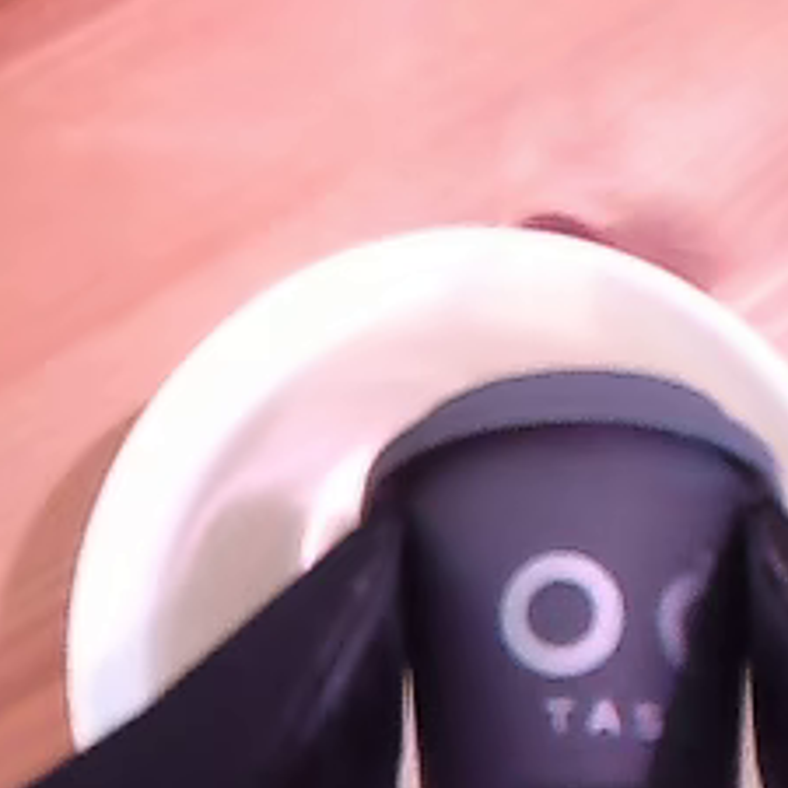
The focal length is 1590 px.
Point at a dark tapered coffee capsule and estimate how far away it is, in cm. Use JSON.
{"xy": [576, 506], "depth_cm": 11.8}
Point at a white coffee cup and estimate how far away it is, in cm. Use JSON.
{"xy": [232, 481], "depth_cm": 17.6}
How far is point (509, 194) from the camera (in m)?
0.25
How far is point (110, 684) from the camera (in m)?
0.16
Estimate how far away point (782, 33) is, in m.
0.27
